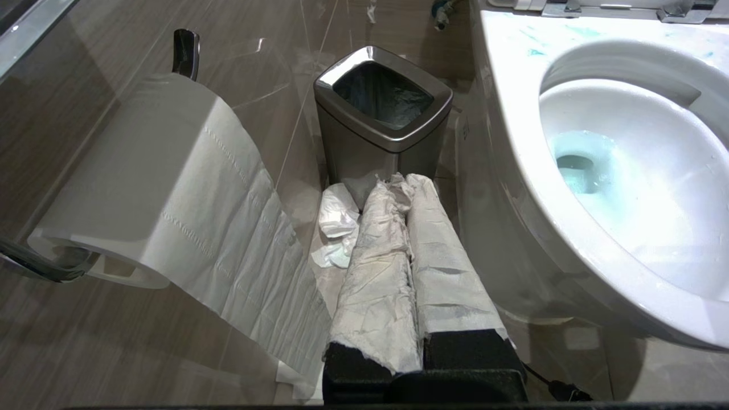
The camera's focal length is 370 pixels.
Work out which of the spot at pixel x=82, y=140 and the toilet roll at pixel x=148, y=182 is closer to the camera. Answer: Looking at the spot at pixel x=82, y=140 and the toilet roll at pixel x=148, y=182, the camera sits closer to the toilet roll at pixel x=148, y=182.
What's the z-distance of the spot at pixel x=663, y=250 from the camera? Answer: From the viewpoint of this photo, the spot at pixel x=663, y=250 is 514 mm away.
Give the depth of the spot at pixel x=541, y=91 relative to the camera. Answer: In this image, the depth of the spot at pixel x=541, y=91 is roughly 547 mm.
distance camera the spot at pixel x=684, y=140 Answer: The spot at pixel x=684, y=140 has a depth from the camera of 562 mm.
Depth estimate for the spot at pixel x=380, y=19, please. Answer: The camera depth at the spot at pixel x=380, y=19 is 1016 mm.
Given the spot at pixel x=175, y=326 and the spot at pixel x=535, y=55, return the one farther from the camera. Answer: In this photo, of the spot at pixel x=175, y=326 and the spot at pixel x=535, y=55, the more distant one is the spot at pixel x=535, y=55.
